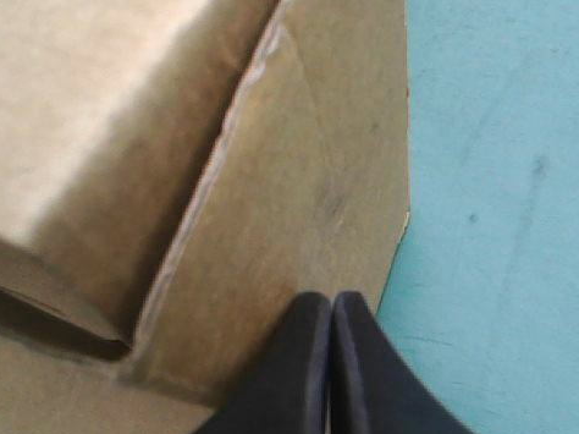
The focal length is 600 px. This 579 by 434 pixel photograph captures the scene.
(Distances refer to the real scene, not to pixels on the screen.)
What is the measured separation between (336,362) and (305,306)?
0.014m

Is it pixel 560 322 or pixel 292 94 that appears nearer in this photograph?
pixel 292 94

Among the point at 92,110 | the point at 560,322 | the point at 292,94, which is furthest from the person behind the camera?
the point at 560,322

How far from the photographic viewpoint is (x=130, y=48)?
0.225 ft

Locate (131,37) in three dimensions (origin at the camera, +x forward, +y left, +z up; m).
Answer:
(0.069, 0.018, 0.021)

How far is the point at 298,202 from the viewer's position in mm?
108

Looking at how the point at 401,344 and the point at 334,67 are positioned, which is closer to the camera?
the point at 334,67

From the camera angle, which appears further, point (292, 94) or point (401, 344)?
point (401, 344)

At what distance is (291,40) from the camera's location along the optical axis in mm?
85

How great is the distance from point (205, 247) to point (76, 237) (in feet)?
0.069

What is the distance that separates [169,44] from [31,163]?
0.065ft

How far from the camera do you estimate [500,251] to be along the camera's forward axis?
247mm

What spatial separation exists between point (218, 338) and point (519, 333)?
177 mm

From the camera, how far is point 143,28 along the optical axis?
0.228 feet

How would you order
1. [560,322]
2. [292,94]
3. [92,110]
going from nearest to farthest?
[92,110], [292,94], [560,322]

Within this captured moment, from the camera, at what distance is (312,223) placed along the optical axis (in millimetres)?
118

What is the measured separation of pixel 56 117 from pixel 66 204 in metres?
0.010

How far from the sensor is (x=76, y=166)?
0.205ft

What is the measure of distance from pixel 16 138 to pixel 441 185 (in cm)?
21.8

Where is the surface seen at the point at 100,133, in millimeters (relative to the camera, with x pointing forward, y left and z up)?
(64, 20, 9)

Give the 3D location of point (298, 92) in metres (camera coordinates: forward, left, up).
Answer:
(0.093, -0.001, 0.019)

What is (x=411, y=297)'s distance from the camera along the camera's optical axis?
0.248m

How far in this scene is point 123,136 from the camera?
0.065 metres
